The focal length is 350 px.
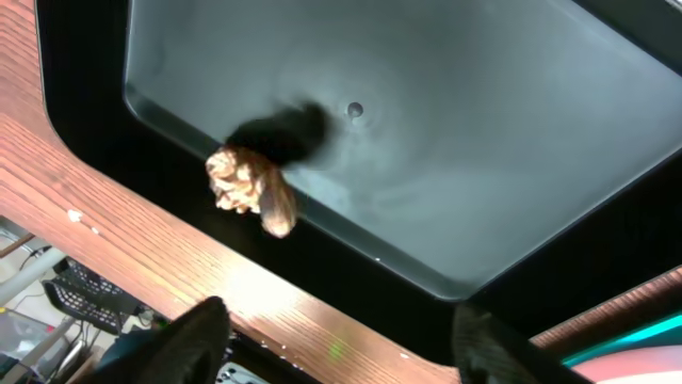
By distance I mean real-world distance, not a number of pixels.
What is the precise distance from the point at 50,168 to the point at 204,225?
0.176 metres

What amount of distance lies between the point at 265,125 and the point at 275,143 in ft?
0.038

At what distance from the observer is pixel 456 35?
0.144m

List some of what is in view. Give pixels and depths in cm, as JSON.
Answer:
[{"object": "shallow black tray", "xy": [458, 127], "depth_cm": 16.5}, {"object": "brown food chunk", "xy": [250, 191], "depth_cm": 17.5}]

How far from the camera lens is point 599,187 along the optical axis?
0.535ft

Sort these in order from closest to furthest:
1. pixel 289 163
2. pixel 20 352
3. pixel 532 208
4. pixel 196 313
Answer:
1. pixel 196 313
2. pixel 532 208
3. pixel 289 163
4. pixel 20 352

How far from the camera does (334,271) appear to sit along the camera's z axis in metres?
0.214

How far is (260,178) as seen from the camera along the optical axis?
0.177 m

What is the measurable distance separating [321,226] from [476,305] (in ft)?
0.359

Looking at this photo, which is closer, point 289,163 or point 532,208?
point 532,208

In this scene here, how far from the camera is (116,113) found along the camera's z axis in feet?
0.672

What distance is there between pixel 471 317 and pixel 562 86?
114mm

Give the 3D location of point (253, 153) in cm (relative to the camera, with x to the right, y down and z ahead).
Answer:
(-4.8, -2.1, 18.6)

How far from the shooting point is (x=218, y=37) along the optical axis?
0.172 m

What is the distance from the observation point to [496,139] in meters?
0.164

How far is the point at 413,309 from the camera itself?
220 millimetres

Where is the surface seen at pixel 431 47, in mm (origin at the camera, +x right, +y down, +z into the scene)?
(38, -63, 149)

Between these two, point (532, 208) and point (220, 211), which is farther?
point (220, 211)
